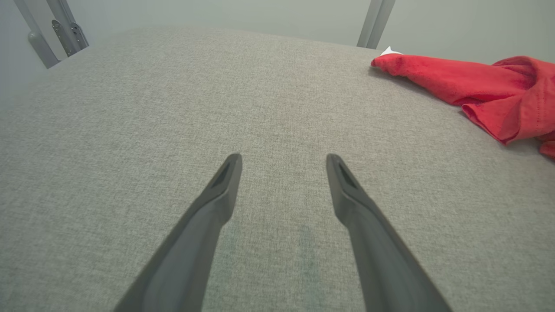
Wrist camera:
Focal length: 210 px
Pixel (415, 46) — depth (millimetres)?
The camera is 668 mm from pixel (415, 46).
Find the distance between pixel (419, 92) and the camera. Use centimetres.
Approximately 26.5 cm.
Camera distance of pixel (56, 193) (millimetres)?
The depth is 141 mm.
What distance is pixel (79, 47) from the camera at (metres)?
Around 0.723 m.
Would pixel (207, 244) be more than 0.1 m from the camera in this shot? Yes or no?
no
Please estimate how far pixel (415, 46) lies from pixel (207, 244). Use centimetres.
~83.6 cm
